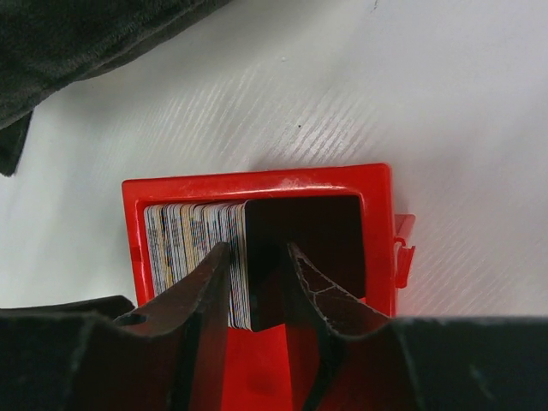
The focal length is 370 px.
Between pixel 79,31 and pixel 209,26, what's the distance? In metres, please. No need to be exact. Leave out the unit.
0.09
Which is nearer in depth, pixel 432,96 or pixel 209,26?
pixel 432,96
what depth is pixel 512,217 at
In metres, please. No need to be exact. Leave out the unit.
0.17
